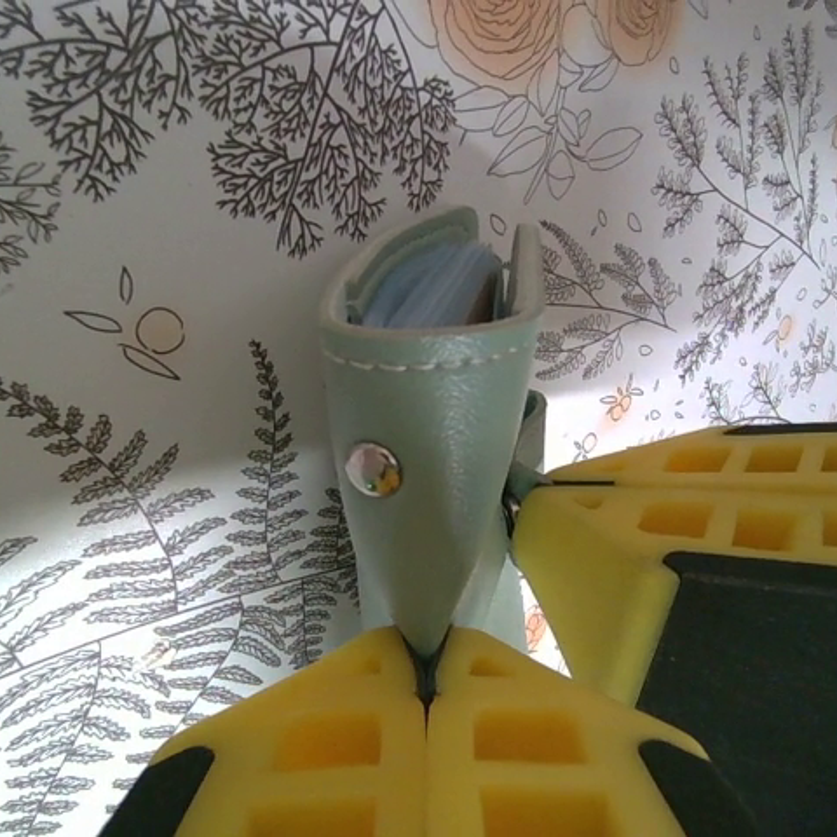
Q1. How far from the camera would you say the card holder @ 428,401 is in inches? Format: JSON
A1. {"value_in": 2.8}

Q2. which way in the cam pic up or down so the jaws face the card holder @ 428,401
Format: JSON
A2. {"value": "up"}

